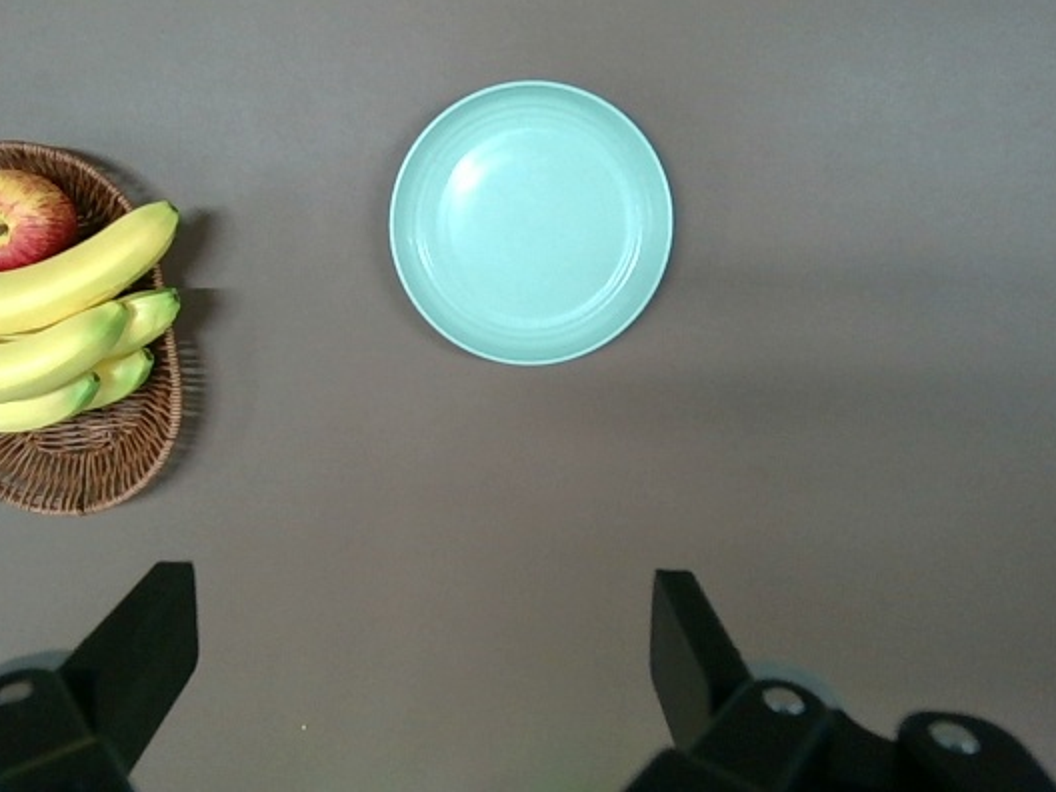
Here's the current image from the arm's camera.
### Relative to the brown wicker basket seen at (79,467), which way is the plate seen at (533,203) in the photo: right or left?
right

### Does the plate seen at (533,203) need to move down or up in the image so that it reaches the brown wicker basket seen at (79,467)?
down

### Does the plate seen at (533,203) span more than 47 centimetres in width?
no

